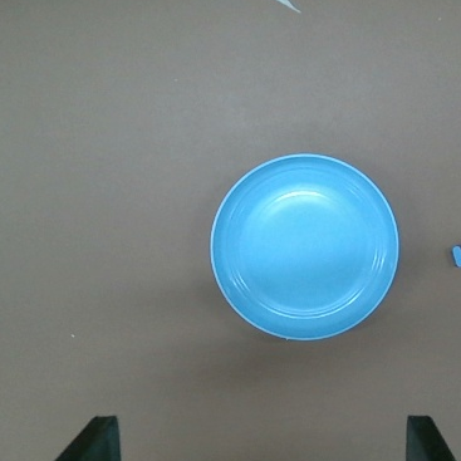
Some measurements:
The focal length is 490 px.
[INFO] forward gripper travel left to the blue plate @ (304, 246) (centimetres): 36.8
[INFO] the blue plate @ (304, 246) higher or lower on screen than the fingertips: higher
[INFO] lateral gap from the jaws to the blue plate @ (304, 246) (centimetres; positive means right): 2.0
